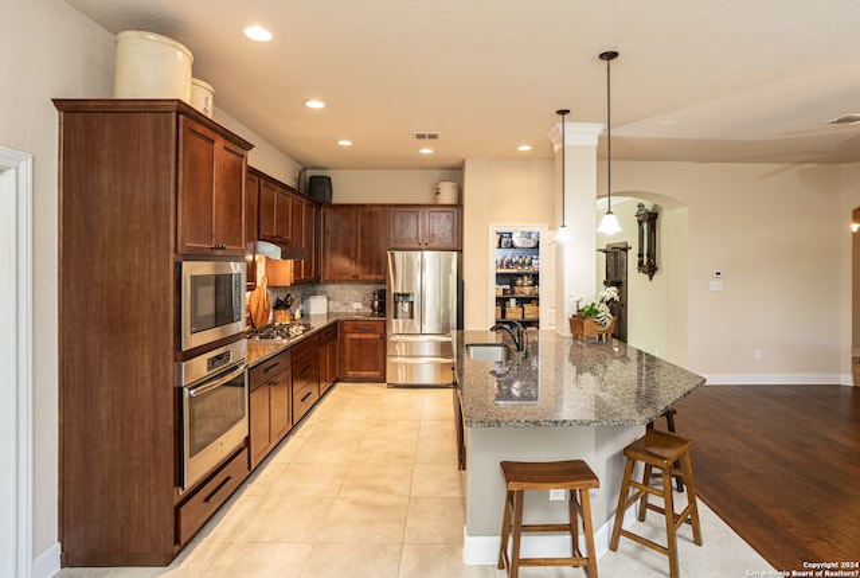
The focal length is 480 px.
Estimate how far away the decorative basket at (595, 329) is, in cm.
401.6
